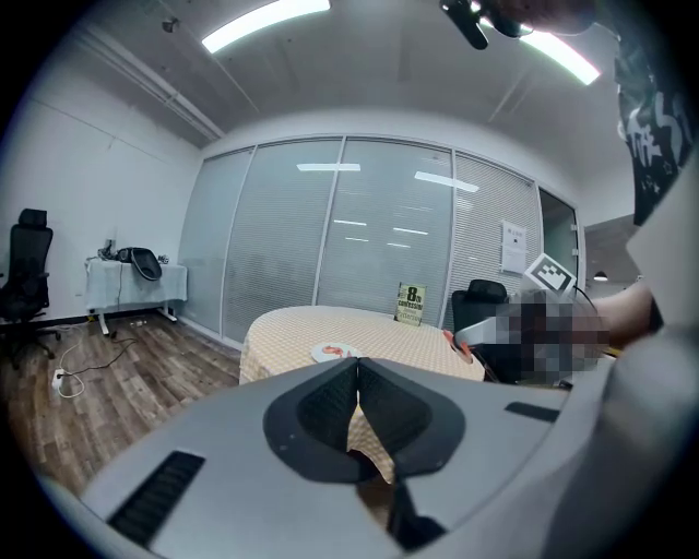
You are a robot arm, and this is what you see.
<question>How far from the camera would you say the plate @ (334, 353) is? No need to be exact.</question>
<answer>47 cm.</answer>
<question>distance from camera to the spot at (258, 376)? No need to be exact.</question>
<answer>35 cm.</answer>
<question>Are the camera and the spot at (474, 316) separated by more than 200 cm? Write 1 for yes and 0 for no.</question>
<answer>0</answer>
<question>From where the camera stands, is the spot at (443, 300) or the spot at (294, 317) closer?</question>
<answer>The spot at (294, 317).</answer>
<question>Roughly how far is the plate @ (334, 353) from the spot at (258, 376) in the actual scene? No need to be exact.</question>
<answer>22 cm.</answer>
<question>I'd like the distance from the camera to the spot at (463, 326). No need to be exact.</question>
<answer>111 cm.</answer>
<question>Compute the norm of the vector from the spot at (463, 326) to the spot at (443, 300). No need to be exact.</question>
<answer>27 cm.</answer>
